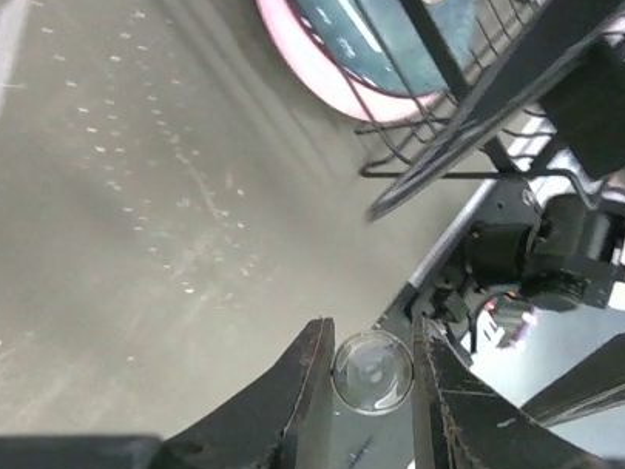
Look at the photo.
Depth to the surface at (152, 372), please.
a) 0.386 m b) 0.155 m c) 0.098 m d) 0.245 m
a
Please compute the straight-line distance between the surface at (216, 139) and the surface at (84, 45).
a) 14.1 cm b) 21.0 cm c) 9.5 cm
c
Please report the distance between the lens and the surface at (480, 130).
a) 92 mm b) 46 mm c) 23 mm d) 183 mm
d
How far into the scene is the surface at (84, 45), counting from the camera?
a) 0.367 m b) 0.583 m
a
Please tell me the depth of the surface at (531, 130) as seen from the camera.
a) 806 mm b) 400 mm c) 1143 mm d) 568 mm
d
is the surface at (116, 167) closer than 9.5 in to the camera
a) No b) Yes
a
